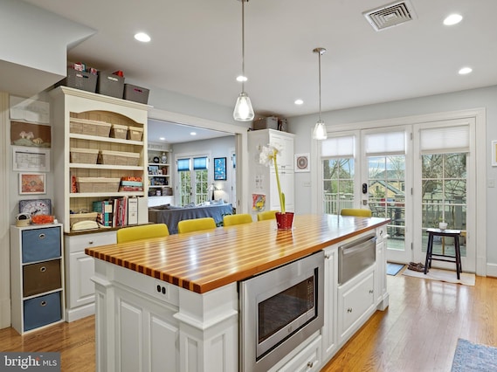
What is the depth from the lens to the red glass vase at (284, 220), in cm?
239.3
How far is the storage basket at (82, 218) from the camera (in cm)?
303.9
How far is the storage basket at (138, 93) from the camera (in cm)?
330.7
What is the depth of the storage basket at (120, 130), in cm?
324.2
